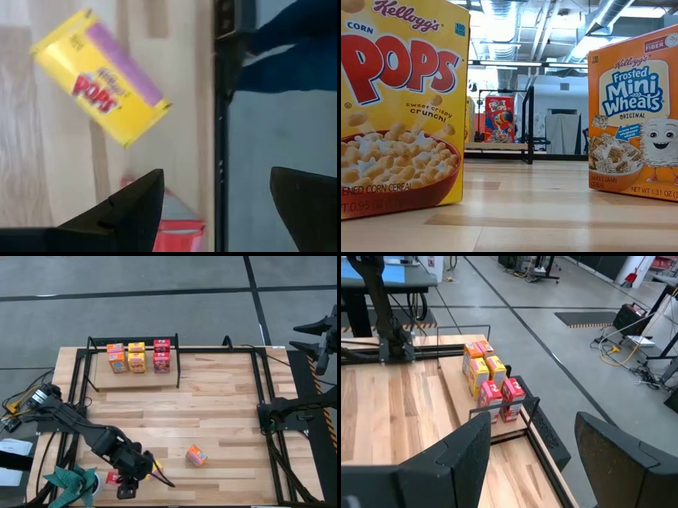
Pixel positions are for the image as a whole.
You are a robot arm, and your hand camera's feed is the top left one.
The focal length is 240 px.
Question: Width across the loose yellow box near 100,76, please. Report lengths in centimetres.
Answer: roughly 3.8 cm

Question: What length does the loose yellow box near 100,76 have, in centimetres?
Answer: roughly 7.2 cm

Question: the depth at the loose red box near 174,241, in centimetres?
Answer: roughly 16.7 cm

